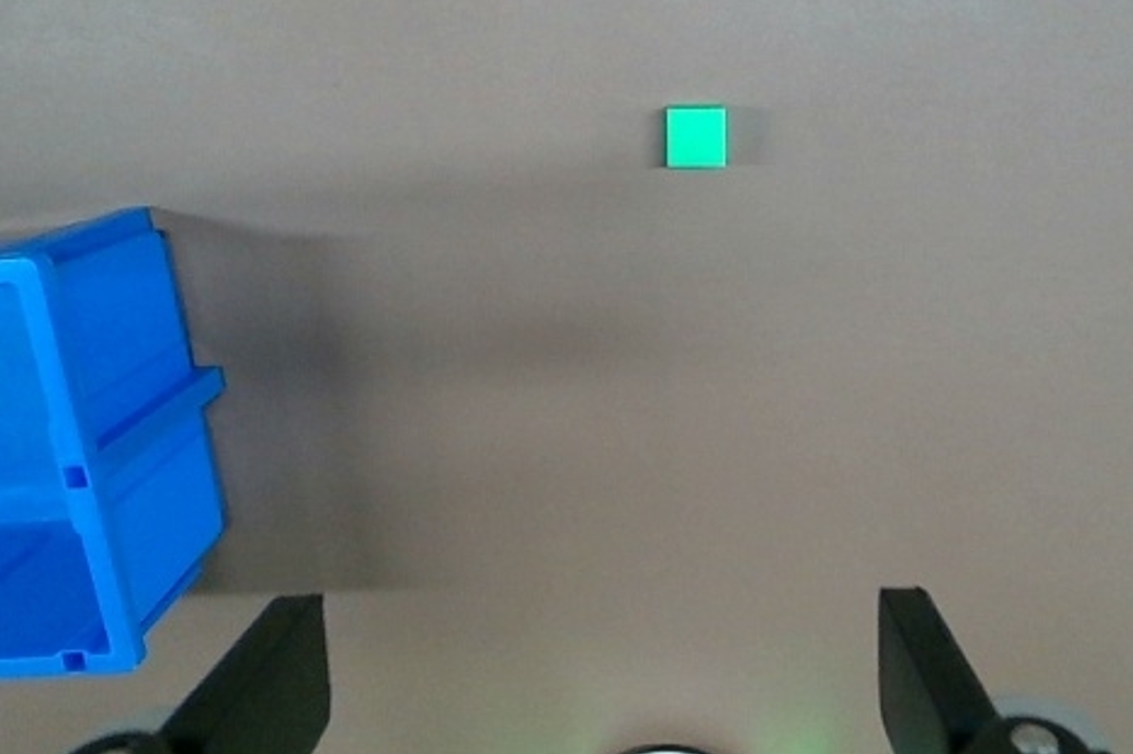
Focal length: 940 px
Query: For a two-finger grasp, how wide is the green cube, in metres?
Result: 0.036 m
